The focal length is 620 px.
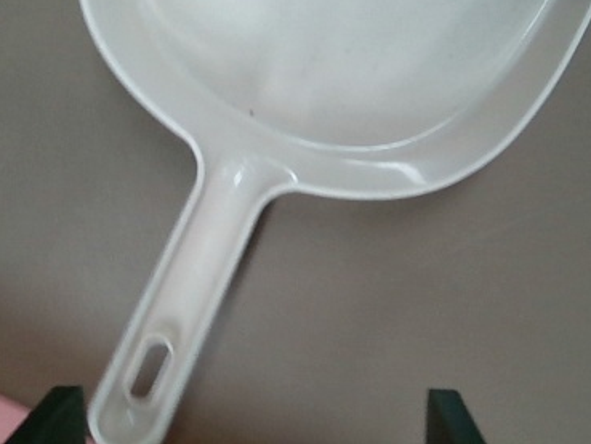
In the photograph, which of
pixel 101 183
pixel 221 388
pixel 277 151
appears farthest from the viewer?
pixel 221 388

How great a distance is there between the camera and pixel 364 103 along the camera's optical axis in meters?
0.310

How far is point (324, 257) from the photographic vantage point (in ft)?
1.095

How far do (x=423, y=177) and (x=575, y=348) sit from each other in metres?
0.137

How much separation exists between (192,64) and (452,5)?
131mm

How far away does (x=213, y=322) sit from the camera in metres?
0.342

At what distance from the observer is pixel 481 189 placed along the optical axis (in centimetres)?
32.5

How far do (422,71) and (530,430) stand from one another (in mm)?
211

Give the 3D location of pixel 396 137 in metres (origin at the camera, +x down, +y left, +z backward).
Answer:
(-0.043, -0.051, -0.312)

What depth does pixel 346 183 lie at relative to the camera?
28.5 centimetres

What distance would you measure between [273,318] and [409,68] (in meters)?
0.150

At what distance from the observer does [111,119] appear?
0.318 meters

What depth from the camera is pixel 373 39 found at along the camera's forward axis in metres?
0.303

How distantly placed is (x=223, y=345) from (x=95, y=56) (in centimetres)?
16.7

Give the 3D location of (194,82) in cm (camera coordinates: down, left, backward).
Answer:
(-6.9, 5.0, -30.3)

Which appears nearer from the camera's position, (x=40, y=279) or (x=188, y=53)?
(x=188, y=53)

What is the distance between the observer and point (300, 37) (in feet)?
0.993

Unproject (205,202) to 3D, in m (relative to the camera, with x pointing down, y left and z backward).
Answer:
(-0.009, 0.039, -0.269)

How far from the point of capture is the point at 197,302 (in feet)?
0.871

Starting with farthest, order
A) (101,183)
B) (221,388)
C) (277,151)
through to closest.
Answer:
1. (221,388)
2. (101,183)
3. (277,151)

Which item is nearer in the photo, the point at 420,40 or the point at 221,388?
the point at 420,40

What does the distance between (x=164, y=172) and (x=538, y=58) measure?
7.78 inches
